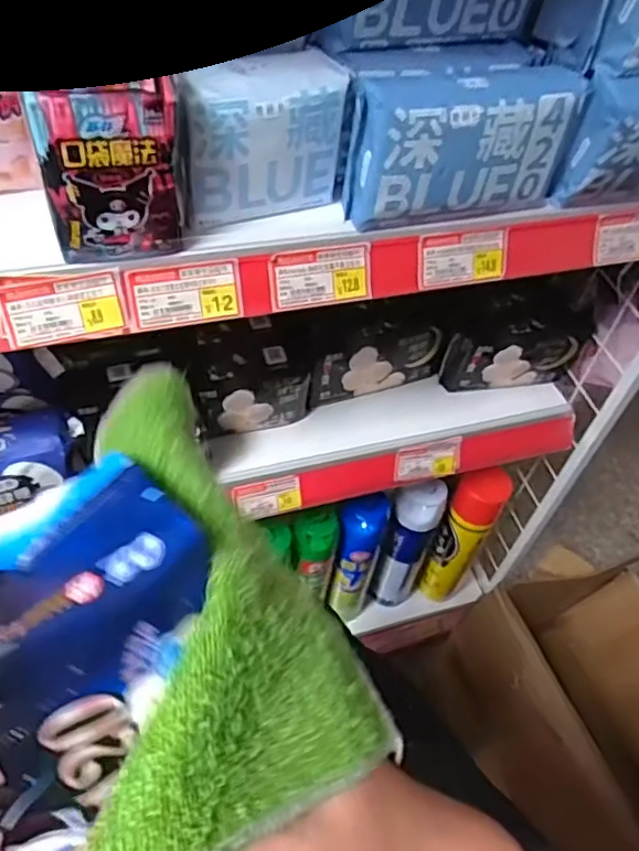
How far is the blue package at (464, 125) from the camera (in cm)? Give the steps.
Endpoints: (350, 114), (578, 114)
True size ≈ 16.2 cm
Size in pixels = 578 - 350 = 228 px
Focal length ≈ 640 px
Depth = focal length * true size / size in pixels = 640 * 16.2 / 228 = 45.5 cm
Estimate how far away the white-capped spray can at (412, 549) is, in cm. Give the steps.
Endpoints: (426, 481), (394, 606)
True size ≈ 18.1 cm
Size in pixels = sqrt((426 - 394)^2 + (606 - 481)^2) = 129 px
Depth = focal length * true size / size in pixels = 640 * 18.1 / 129 = 89.8 cm
